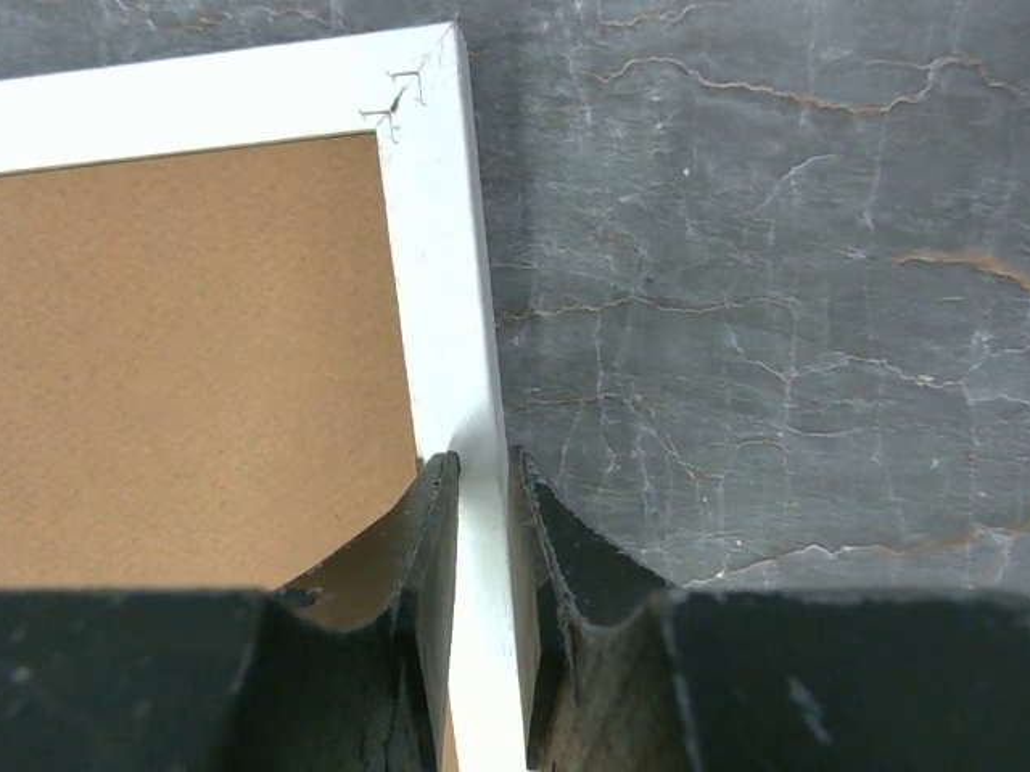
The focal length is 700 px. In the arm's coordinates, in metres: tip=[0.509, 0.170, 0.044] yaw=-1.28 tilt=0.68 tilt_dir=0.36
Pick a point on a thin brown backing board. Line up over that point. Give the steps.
Thin brown backing board: pixel (110, 414)
Spot straight below the gripper: (484, 454)
Gap right in the picture: about -0.090 m
Gap up in the picture: about 0.007 m
Picture right, in the arm's axes = (cos(yaw), sin(yaw)) = (cos(-1.28), sin(-1.28)) = (0.287, -0.958)
Picture up, in the arm's axes = (-sin(yaw), cos(yaw)) = (0.958, 0.287)
Move = gap right * picture right + gap up * picture up = -0.090 * (0.287, -0.958) + 0.007 * (0.958, 0.287) = (-0.019, 0.088) m
Target = tip + move = (0.509, 0.170) + (-0.019, 0.088) = (0.490, 0.258) m
Length of the move = sqrt((-0.019)^2 + 0.088^2) = 0.090 m
Lined up already (within 0.02 m)? 0.090 >= 0.02, so no
